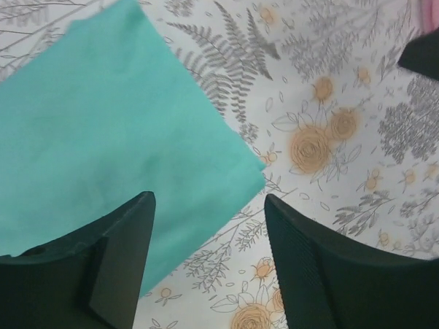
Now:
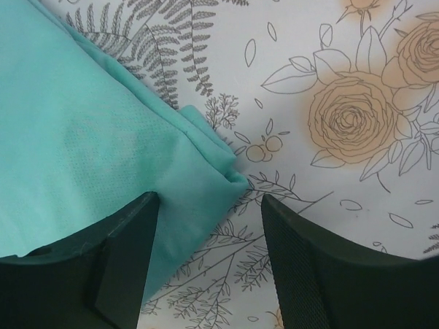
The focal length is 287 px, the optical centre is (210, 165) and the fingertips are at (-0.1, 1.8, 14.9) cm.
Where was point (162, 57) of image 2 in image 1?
[220, 93]
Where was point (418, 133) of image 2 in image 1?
[335, 162]
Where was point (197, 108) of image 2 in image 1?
[235, 128]
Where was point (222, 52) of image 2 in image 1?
[254, 100]
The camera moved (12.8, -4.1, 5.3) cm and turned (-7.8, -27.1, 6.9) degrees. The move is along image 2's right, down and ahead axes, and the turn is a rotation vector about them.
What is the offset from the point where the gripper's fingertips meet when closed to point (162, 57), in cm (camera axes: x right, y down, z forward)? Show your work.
Same point in image 1: (220, 93)
Lens distortion: small
Corrected for the turn = (220, 93) rotated by (7.8, 27.1, -6.9) degrees = (360, 26)
Shift in x = 360 − 162 = 198 px
Pixels from centre = 360 − 210 = 150 px
Depth = (focal length × move right − pixels from centre × move ahead) ÷ shift = (287 × 12.8 − 150 × 5.3) ÷ 198 = (3673.6 − 795) ÷ 198 = 2878.6 ÷ 198 = 14.5 cm
Right of the camera = (x − centre x) × depth ÷ focal length = (162 − 210) × 14.5 ÷ 287 = -2.4 cm
Down from the camera = (y − centre y) × depth ÷ focal length = (57 − 165) × 14.5 ÷ 287 = -5.5 cm
From the fingertips = (right, down, depth) − fingertips = (-2.4, -5.5, 14.5) − (-0.1, 1.8, 14.9) = (-2.3, -7.3, -0.4) cm
Between the fingers? no
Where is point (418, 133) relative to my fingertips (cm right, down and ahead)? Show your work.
Same point in image 1: (335, 162)
Lens distortion: small
Corrected for the turn = (335, 162) rotated by (7.8, 27.1, -6.9) degrees = (560, 78)
Shift in x = 560 − 418 = 142 px
Pixels from centre = 560 − 210 = 350 px
Depth = (focal length × move right − pixels from centre × move ahead) ÷ shift = (287 × 12.8 − 350 × 5.3) ÷ 142 = (3673.6 − 1855) ÷ 142 = 1818.6 ÷ 142 = 12.8 cm
Right of the camera ≈ 9.5 cm
Down from the camera ≈ -1.4 cm
From the fingertips = (right, down, depth) − fingertips = (9.5, -1.4, 12.8) − (-0.1, 1.8, 14.9) = (9.6, -3.2, -2.1) cm
Between the fingers? no
